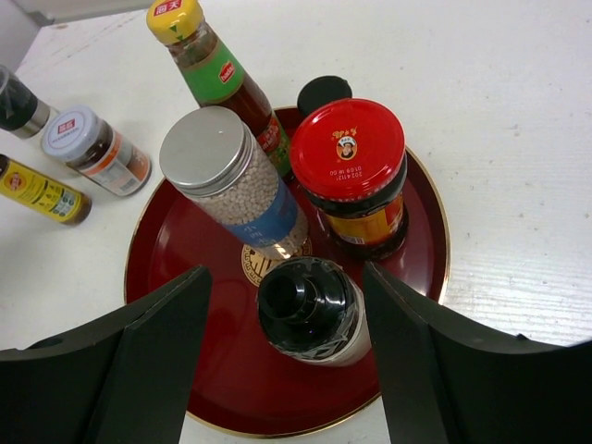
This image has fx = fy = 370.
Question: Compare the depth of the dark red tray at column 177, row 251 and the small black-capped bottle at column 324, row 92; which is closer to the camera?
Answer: The small black-capped bottle

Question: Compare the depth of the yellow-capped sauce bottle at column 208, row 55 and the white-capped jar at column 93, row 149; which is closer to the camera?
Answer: The yellow-capped sauce bottle

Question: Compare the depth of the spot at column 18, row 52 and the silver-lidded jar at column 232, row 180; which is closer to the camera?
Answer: The silver-lidded jar at column 232, row 180

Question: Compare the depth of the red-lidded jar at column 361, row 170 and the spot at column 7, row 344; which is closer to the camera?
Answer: The red-lidded jar at column 361, row 170

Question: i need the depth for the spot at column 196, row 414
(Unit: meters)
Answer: Around 0.286 meters

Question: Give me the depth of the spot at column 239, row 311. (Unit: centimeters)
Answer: Around 33.3 centimeters

